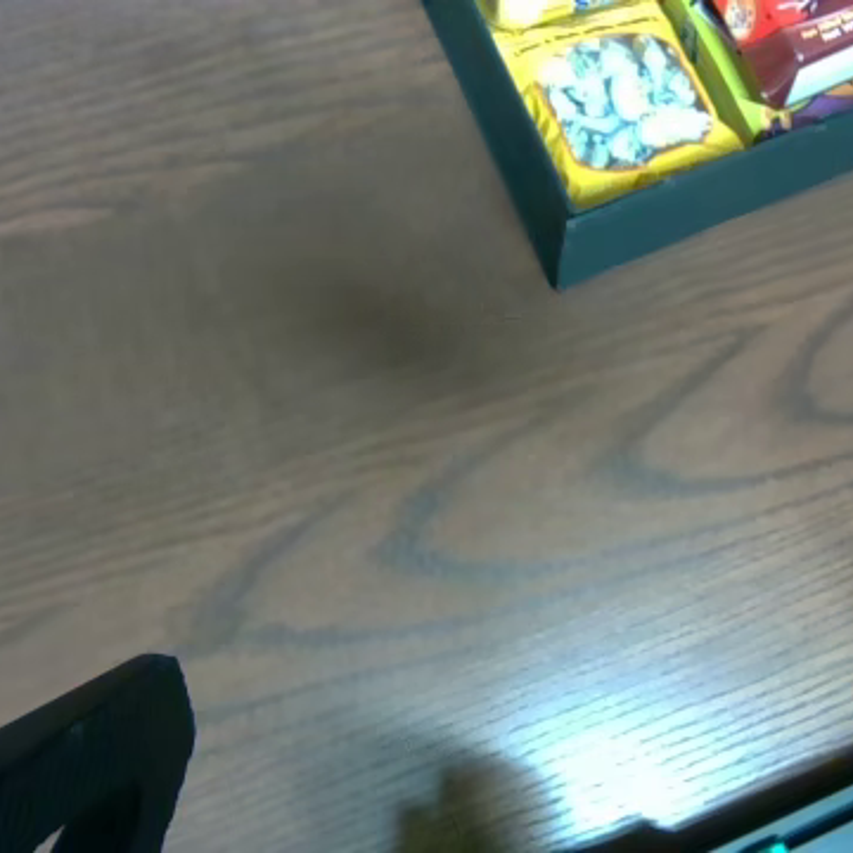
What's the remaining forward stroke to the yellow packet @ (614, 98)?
About 33 cm
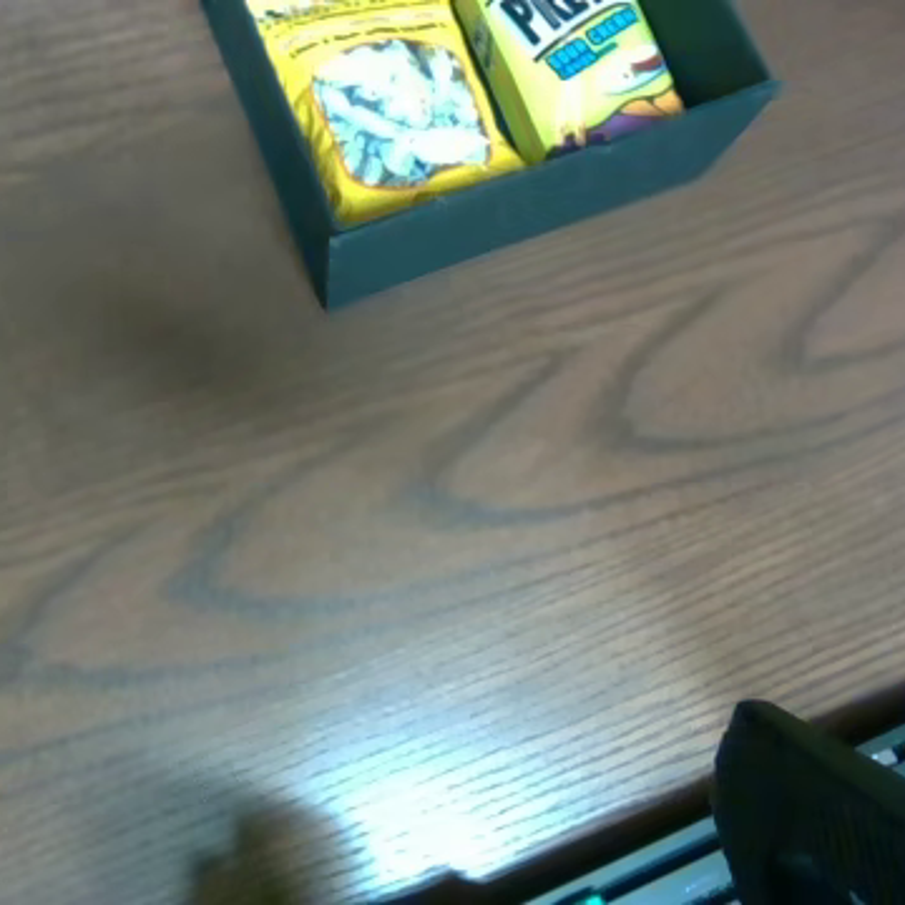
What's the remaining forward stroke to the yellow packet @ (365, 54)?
About 35 cm
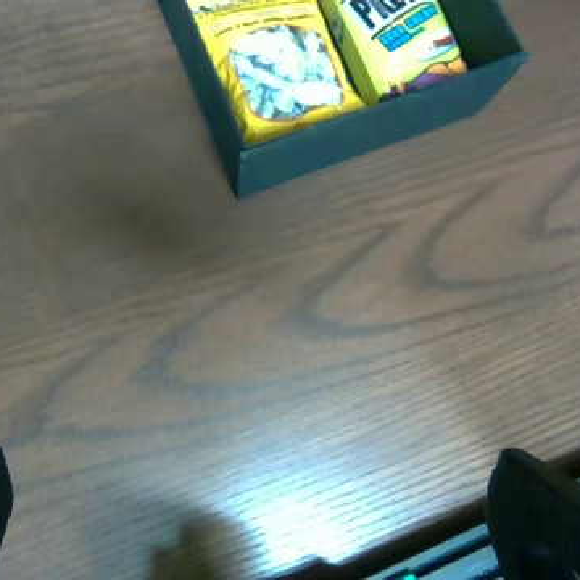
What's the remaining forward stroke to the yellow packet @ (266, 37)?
About 35 cm
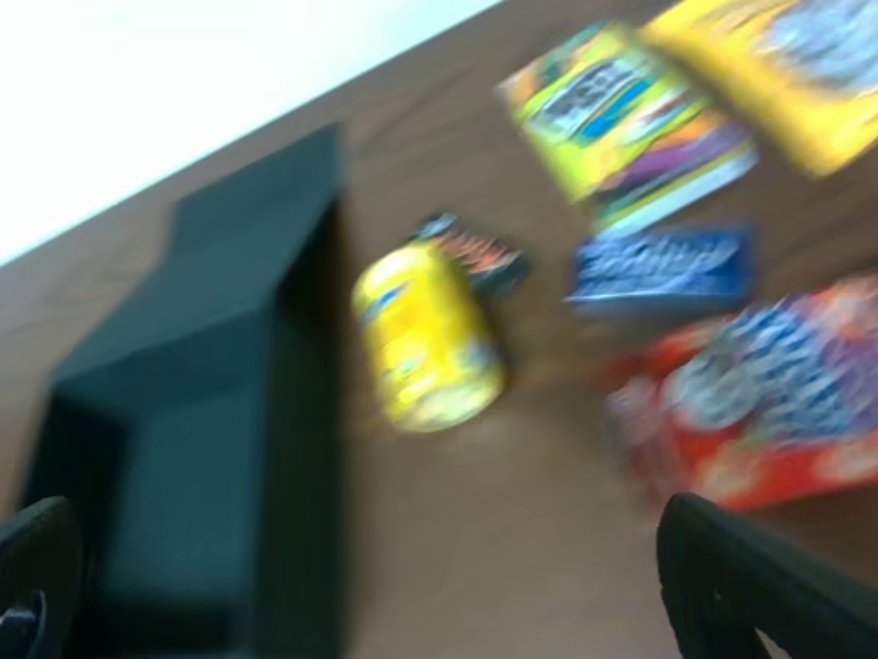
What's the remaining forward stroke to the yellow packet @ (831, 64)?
About 26 cm
